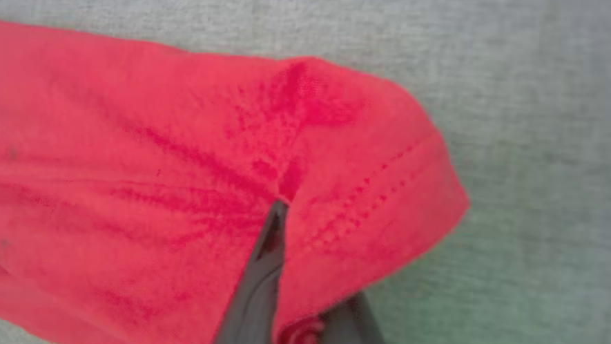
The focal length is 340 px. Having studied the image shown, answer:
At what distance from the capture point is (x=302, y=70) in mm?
96

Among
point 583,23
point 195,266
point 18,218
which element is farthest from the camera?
point 18,218

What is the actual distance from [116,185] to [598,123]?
0.491 feet

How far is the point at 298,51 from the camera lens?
0.354ft

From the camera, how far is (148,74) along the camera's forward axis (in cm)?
11.5

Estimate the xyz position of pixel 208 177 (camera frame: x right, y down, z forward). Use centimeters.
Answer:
(-3.2, 0.2, 11.0)

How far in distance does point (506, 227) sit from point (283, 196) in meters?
0.061

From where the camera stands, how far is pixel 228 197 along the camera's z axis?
10.8cm

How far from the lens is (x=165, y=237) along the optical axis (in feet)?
0.382

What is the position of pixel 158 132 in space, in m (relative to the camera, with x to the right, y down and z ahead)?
(-0.050, -0.014, 0.114)

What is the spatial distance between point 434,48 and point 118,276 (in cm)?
13.3

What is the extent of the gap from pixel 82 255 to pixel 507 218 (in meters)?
0.147

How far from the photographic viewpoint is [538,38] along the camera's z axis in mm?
91

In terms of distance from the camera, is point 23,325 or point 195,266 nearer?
point 195,266

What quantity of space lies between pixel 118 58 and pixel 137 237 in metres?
0.065

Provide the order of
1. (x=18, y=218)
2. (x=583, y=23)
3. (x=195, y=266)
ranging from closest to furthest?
1. (x=583, y=23)
2. (x=195, y=266)
3. (x=18, y=218)

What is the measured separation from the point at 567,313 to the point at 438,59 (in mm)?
77

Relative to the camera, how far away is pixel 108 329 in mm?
124

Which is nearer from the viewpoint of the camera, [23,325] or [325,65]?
[325,65]

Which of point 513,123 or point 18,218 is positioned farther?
point 18,218

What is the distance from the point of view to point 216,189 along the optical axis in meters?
0.109

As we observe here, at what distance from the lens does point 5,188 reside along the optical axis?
0.141 metres

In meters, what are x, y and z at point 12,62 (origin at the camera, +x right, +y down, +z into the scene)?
(-0.122, -0.046, 0.134)
